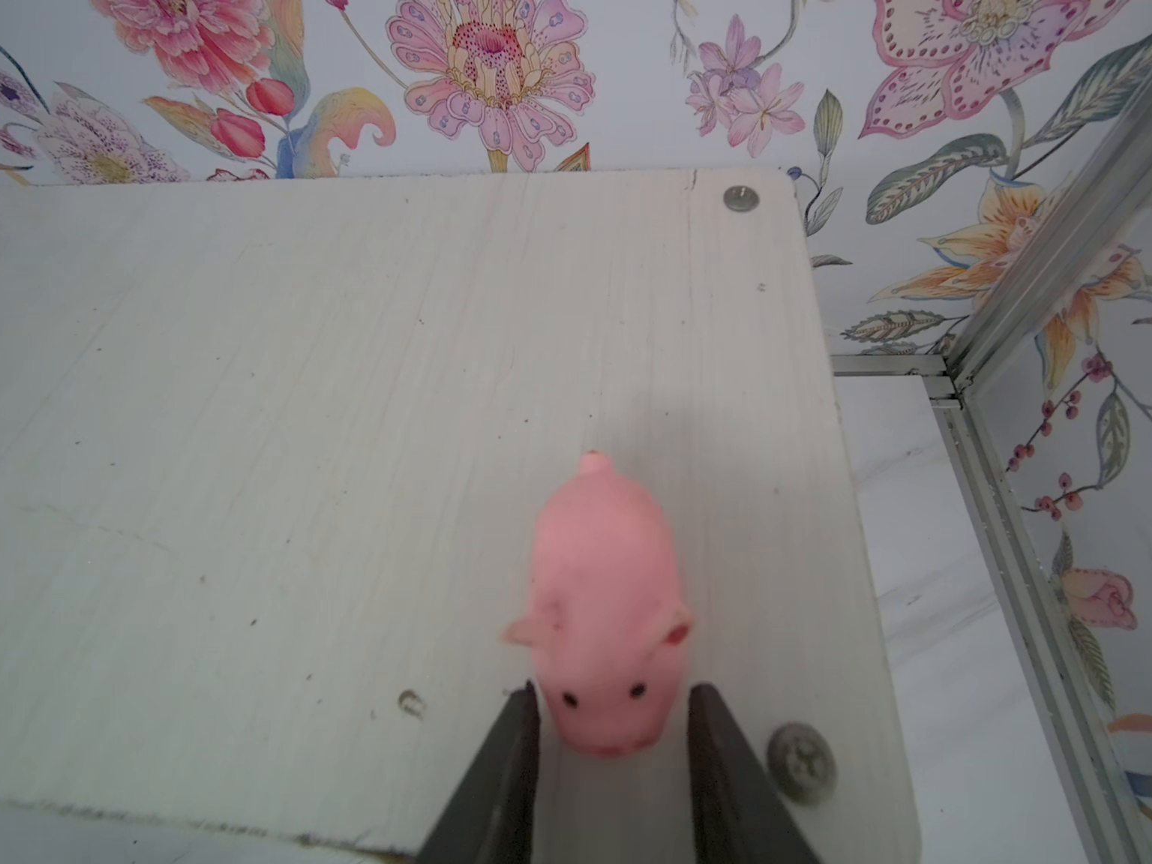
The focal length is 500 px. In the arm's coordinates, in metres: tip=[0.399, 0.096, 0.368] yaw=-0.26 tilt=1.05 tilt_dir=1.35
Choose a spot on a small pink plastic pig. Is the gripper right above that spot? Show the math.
Small pink plastic pig: pixel (605, 626)
Where the gripper would land: (603, 712)
Gap right in the image ≈ 0.003 m
Gap up in the image ≈ 0.009 m
Image right, in the arm's axes = (cos(yaw), sin(yaw)) = (cos(-0.26), sin(-0.26)) = (0.966, -0.257)
Image up, in the arm's axes = (-sin(yaw), cos(yaw)) = (0.257, 0.966)
Move = gap right × image right + gap up × image up = 0.003 × (0.966, -0.257) + 0.009 × (0.257, 0.966) = (0.005, 0.008) m
Goal = tip + move = (0.399, 0.096) + (0.005, 0.008) = (0.404, 0.104) m
Distance to move = √(0.005² + 0.008²) = 0.009 m
Lined up (within 0.02 m)? 0.009 < 0.02, so yes
